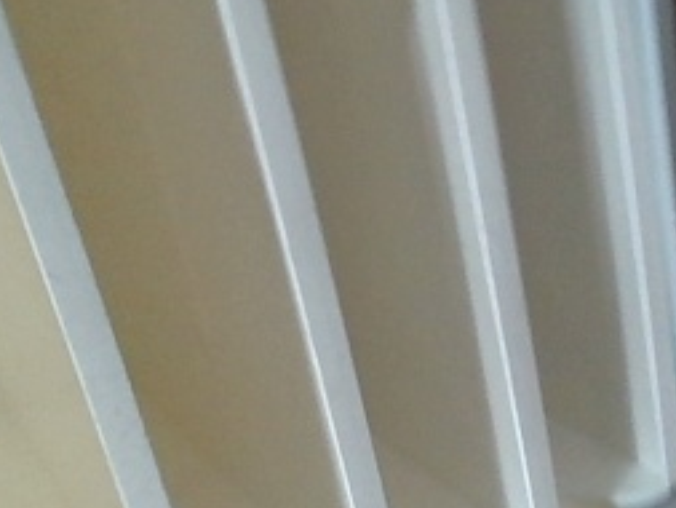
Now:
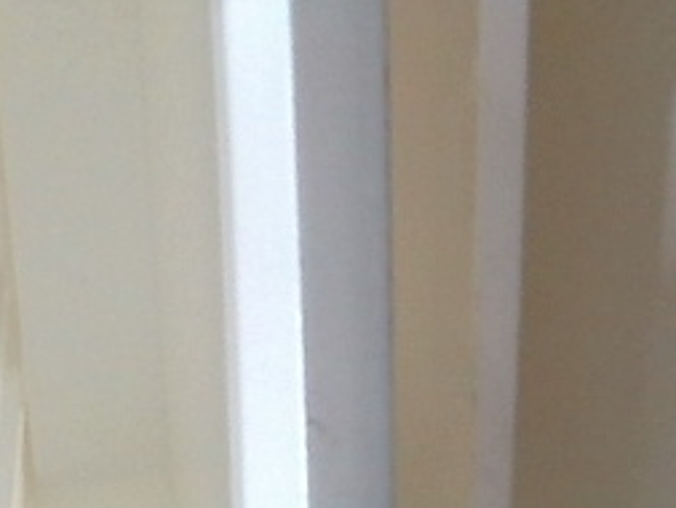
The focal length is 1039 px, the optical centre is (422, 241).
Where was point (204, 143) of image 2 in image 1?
[14, 181]
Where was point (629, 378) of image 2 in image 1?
[436, 280]
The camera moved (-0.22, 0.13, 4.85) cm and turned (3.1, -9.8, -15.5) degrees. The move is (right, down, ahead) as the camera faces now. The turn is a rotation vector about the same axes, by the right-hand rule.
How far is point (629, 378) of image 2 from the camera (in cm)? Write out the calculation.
Same point in image 1: (436, 280)
Lens distortion: small
Corrected for the turn = (436, 280) rotated by (-3.1, 9.8, 15.5) degrees = (595, 364)
Parallax in x = 595 - 629 = -34 px
Pixels from centre = 595 - 422 = 173 px
Depth = (focal length × move right - pixels from centre × move ahead) / parallax = (1039 × (-0.22) - 173 × 4.85) / (-34) = (-228.58 - 839.05) / (-34) = -1067.63 / (-34) = 31.4 cm
